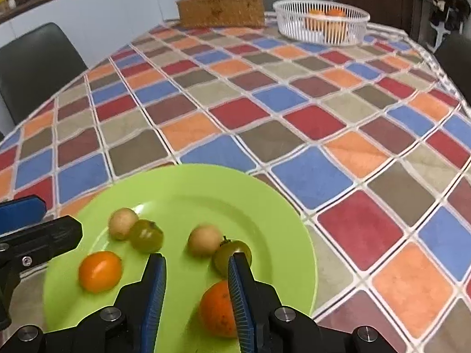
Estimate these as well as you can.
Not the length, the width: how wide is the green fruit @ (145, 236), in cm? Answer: 2.9cm.
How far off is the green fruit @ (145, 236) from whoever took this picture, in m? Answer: 0.222m.
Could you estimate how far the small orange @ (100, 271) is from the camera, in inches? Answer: 7.9in.
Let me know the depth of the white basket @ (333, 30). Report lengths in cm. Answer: 51.8cm.
